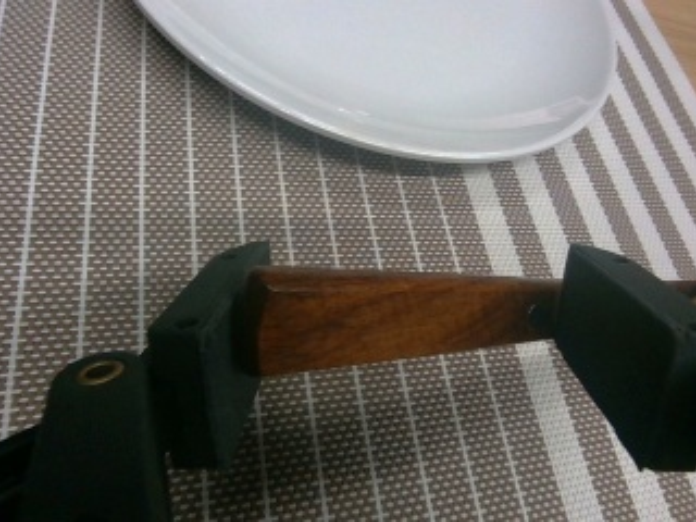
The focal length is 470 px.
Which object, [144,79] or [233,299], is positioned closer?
[233,299]

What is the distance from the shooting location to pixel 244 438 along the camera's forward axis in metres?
0.111

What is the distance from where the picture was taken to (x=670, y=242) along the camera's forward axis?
176 millimetres

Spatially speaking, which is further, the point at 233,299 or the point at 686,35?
the point at 686,35

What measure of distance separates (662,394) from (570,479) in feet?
0.229

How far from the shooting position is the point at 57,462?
54 millimetres

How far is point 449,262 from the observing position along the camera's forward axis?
0.147m

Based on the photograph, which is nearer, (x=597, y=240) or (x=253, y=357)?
(x=253, y=357)

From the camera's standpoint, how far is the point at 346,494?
0.111 metres

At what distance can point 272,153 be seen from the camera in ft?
0.486

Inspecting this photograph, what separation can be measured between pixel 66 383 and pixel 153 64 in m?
0.119

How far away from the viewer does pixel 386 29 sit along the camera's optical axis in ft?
0.603

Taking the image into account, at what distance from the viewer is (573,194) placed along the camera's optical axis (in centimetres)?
17.4

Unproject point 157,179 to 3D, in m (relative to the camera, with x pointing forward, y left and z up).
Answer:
(0.135, 0.053, 0.023)

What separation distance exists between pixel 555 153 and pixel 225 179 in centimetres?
12.6

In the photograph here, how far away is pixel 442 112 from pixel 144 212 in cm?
10.5

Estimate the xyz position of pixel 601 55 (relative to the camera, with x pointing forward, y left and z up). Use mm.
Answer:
(188, -105, 85)
